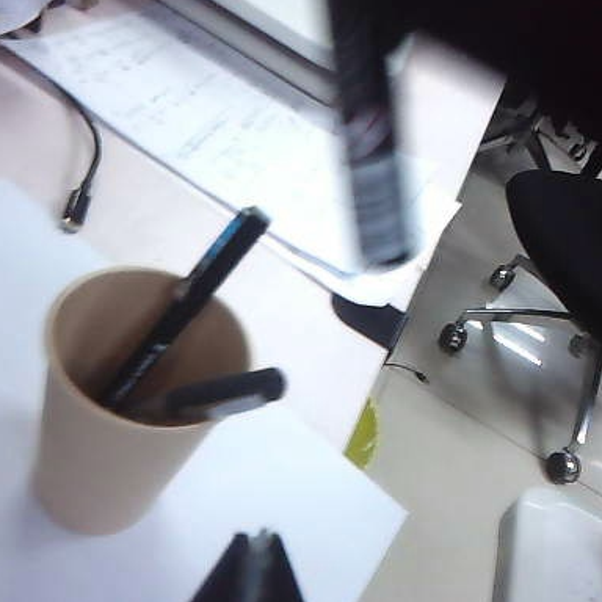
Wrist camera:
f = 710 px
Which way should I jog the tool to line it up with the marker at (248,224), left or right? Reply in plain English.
With respect to the fingers, the marker at (248,224) is located on the left.
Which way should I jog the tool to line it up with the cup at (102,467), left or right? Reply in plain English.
With respect to the fingers, the cup at (102,467) is located on the left.
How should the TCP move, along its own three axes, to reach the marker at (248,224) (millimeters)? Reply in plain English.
Measured from the fingertips in the gripper's frame, the marker at (248,224) lies 22 millimeters left, 32 millimeters down and 172 millimeters forward.
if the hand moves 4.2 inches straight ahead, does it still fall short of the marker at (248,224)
Yes
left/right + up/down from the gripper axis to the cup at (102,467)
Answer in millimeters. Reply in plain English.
Aligning the claw with the cup at (102,467) in the gripper's frame takes 71 millimeters left and 101 millimeters down.
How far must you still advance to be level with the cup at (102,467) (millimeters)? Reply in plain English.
Along the gripper's pointing direction, the cup at (102,467) lies ahead of the fingertips by 119 millimeters.
